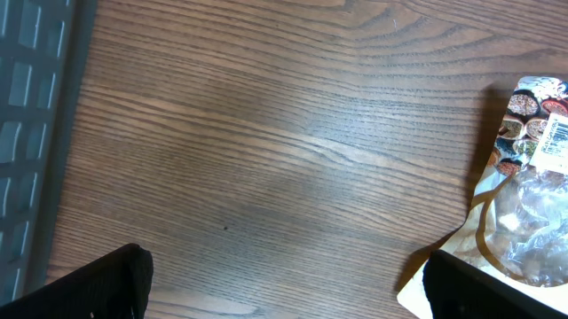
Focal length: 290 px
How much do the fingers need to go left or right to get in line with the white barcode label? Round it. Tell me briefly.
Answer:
From here, 19cm to the right.
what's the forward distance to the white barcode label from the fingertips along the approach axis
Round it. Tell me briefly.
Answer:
11cm ahead.
